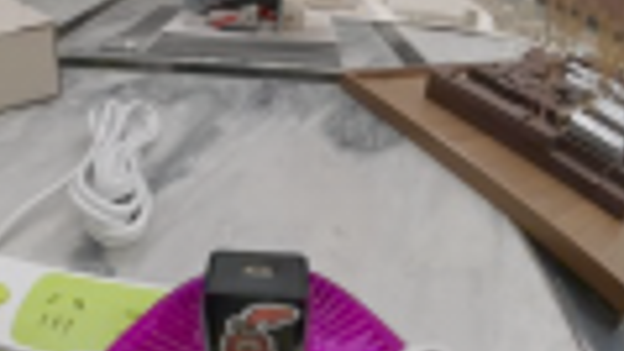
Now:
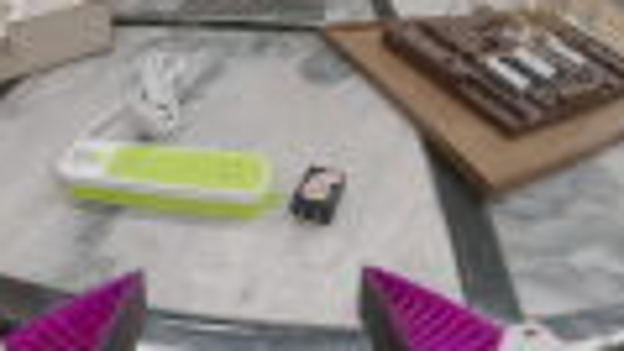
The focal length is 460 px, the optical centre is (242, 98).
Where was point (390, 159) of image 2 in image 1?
[495, 275]
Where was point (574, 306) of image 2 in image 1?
out of view
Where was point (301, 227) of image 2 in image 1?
out of view
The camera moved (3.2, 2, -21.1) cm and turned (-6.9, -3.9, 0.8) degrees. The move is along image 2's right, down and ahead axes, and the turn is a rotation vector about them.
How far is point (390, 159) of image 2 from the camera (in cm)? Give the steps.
In image 1: (495, 275)
Lens distortion: too large to triangulate
Estimated depth ≈ 47.0 cm
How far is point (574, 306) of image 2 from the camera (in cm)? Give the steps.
In image 1: out of view, so can't triangulate
Estimated depth ≈ 27.5 cm
